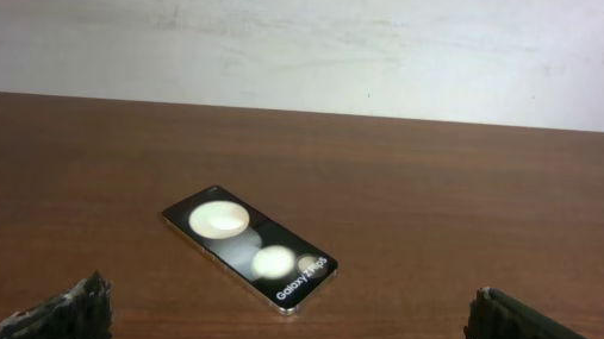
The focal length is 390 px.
the depth at point (583, 100)? Round it.
=> About 63cm.
Give me the depth of point (517, 117). Round it.
=> About 64cm.
Based on this photo, what's the distance between point (587, 26) and point (298, 192)? Round it.
=> About 51cm.
